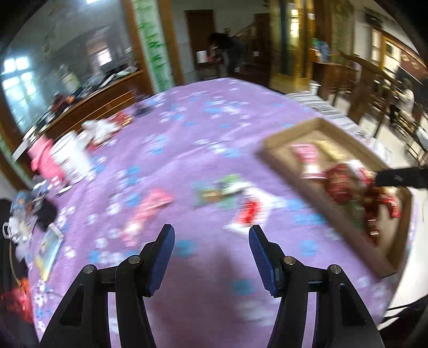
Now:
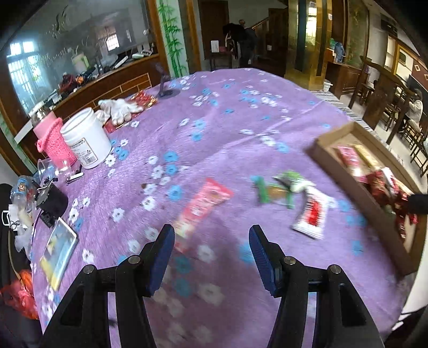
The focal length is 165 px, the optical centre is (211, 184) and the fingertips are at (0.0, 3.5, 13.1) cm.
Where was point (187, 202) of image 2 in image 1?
[137, 207]
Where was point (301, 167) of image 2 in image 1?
[247, 170]
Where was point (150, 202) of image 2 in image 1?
[115, 208]
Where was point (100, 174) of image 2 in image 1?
[83, 187]
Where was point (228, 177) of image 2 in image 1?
[174, 185]
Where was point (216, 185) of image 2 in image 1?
[160, 192]
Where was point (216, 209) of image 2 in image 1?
[159, 212]
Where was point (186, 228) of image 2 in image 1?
[133, 229]
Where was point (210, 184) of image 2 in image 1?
[155, 191]
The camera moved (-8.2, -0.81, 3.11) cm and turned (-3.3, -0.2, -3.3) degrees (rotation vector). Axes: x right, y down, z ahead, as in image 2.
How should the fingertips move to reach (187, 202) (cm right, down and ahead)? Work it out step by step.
Match in image 1: (137, 207)
Lens distortion: too large to triangulate
Depth by eye ≈ 21.5 cm
Right of the camera = (x − centre x) × depth ÷ focal length = (187 − 211) × 21.5 ÷ 165 = -3.1 cm
Down from the camera = (y − centre y) × depth ÷ focal length = (202 − 184) × 21.5 ÷ 165 = 2.3 cm
From the fingertips = (right, down, depth) − fingertips = (-3.1, 2.3, 21.5) − (0.0, 3.5, 13.1) = (-3.1, -1.2, 8.4) cm
Between the fingers? no
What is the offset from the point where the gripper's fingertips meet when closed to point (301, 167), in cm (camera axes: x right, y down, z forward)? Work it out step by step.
Match in image 1: (247, 170)
Lens distortion: too large to triangulate
Depth by eye ≈ 23.8 cm
Right of the camera ≈ 14.6 cm
Down from the camera ≈ -2.8 cm
From the fingertips = (right, down, depth) − fingertips = (14.6, -2.8, 23.8) − (0.0, 3.5, 13.1) = (14.6, -6.3, 10.7) cm
Between the fingers? no
